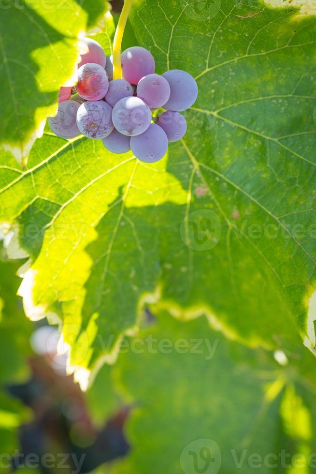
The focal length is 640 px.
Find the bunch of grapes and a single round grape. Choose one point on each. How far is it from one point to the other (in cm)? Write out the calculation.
Bunch of grapes: at (125, 104), depth ≈ 23.3 cm
Single round grape: at (180, 90), depth ≈ 24.7 cm
Gap in the image plane ≈ 2.2 cm
Depth gap = 24.7 − 23.3 = 1.4 cm
Total distance = √(gap in the image plane² + depth gap²) = √(2.2² + 1.4²) = 2.6 cm
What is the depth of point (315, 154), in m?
0.281
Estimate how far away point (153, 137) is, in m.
0.239
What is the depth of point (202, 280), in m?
0.354
